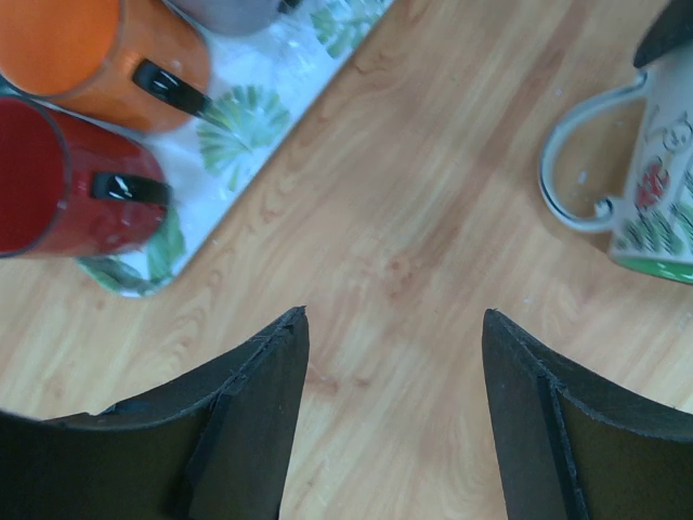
Out of reach or not: with a 10 centimetres straight-line reach from the fingertips, is the leaf-print tray at (276, 65) out of reach?
yes
Is the red mug at (12, 190) right or left of the gripper's fingertips from this viewpoint?
left
Given that the orange mug at (107, 59) won't move, must the leaf-print tray at (276, 65) go left or right to reach it?
left
